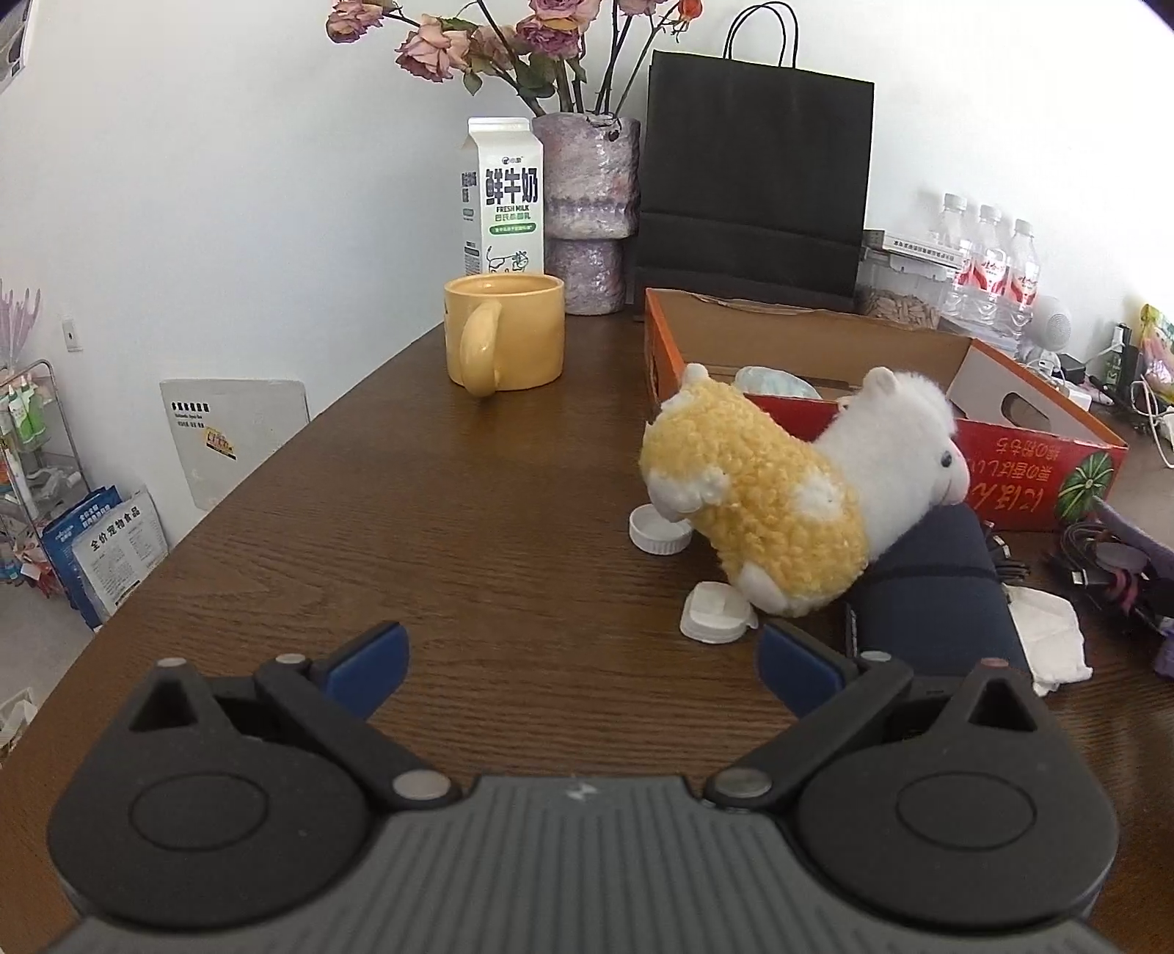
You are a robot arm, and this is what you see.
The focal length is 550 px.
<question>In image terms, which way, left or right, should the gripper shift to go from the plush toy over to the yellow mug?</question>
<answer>left</answer>
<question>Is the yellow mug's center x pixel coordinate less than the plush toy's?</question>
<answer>yes</answer>
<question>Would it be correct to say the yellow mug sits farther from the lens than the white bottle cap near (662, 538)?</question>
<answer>yes</answer>
